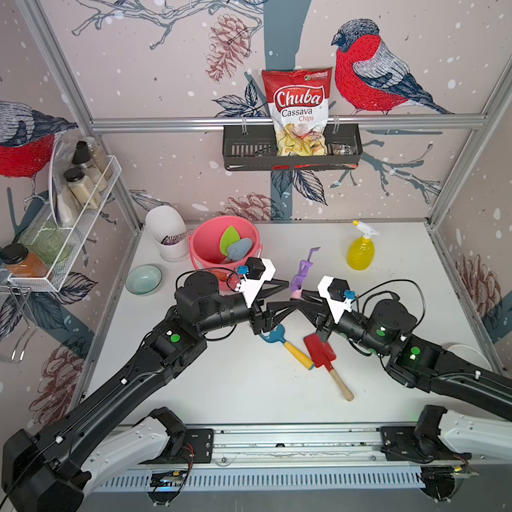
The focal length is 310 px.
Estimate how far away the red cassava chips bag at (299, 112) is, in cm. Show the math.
Edges: (270, 112), (328, 112)
True size ≈ 15.8 cm
Size in pixels = 328 - 270 = 58 px
Depth = focal length × true size / size in pixels = 310 × 15.8 / 58 = 84.4 cm
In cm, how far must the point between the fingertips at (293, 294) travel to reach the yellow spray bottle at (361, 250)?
46.8
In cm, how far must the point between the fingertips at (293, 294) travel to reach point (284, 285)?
2.9
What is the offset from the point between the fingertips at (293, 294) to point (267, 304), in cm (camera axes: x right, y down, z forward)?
-5.2, 1.0, -6.6
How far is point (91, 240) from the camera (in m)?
0.999
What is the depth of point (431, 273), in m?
1.080
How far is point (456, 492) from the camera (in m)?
0.687
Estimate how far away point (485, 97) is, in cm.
92.6
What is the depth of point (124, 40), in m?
0.794
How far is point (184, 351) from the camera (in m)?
0.509
